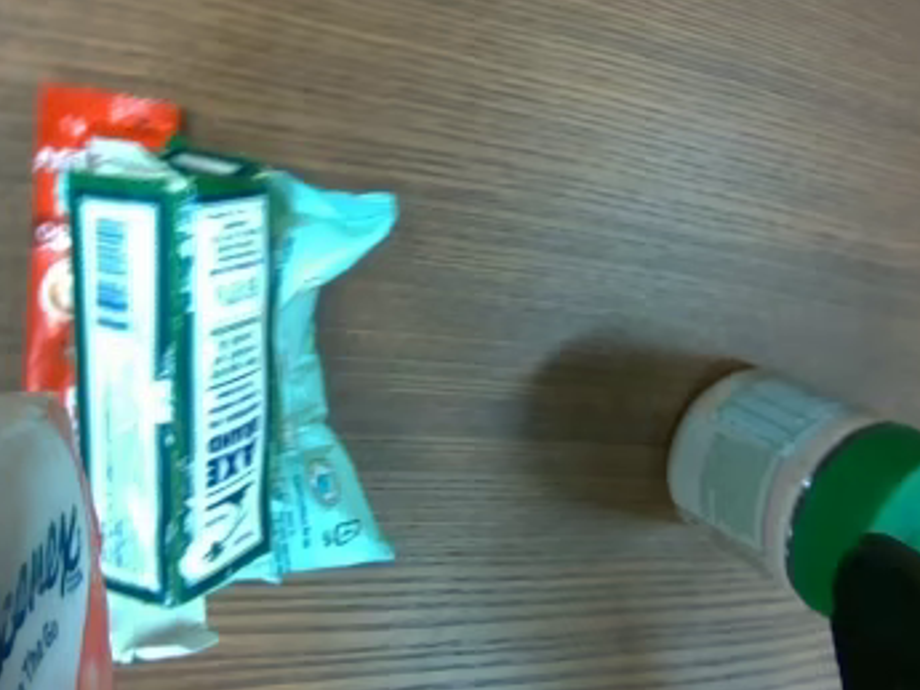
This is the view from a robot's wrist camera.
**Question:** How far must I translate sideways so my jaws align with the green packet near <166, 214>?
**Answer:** 4 cm left

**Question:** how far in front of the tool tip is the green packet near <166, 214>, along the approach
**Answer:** approx. 8 cm

